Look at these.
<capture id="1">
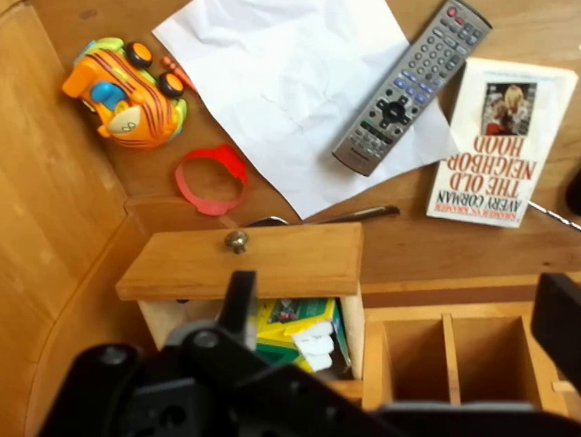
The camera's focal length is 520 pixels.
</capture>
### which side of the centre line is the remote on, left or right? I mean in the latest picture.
right

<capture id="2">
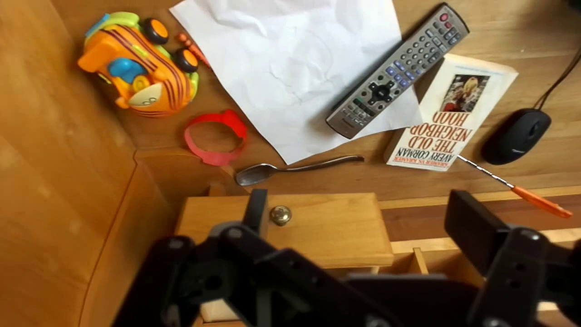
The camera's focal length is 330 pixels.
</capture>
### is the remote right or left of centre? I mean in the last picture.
right

